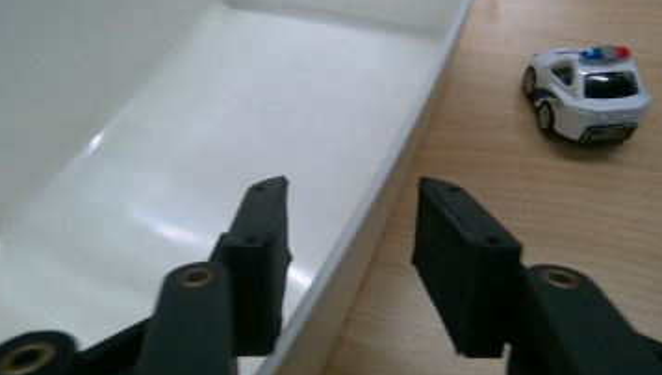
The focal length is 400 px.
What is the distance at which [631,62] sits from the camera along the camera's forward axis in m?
0.190

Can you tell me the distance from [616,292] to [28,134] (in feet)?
0.951

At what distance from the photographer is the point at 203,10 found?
0.297m

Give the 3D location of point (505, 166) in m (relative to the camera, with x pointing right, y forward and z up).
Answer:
(0.087, 0.205, 0.011)

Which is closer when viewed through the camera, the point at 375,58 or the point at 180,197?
the point at 180,197

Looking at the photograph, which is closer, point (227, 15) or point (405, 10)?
point (405, 10)

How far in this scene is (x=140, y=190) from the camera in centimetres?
21.5

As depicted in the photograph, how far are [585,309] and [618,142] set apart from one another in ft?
0.555

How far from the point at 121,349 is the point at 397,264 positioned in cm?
13.3

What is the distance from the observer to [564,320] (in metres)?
0.061

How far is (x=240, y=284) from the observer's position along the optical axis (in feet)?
0.245

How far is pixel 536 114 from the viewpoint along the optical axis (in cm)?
22.1

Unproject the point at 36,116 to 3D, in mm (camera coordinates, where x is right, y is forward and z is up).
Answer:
(-159, 211, 39)

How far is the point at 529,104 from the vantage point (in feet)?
0.743

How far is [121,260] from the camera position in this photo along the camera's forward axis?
0.628 feet

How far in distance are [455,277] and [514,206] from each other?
0.413ft

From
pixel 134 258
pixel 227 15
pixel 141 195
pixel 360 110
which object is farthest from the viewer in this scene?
pixel 227 15

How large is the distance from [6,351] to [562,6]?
329 millimetres

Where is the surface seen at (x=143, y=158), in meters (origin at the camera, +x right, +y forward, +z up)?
(-0.108, 0.228, 0.017)

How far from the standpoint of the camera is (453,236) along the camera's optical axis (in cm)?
8.2

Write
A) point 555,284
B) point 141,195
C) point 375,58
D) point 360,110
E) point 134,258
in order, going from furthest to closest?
point 375,58, point 360,110, point 141,195, point 134,258, point 555,284

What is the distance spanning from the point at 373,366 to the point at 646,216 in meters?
0.139
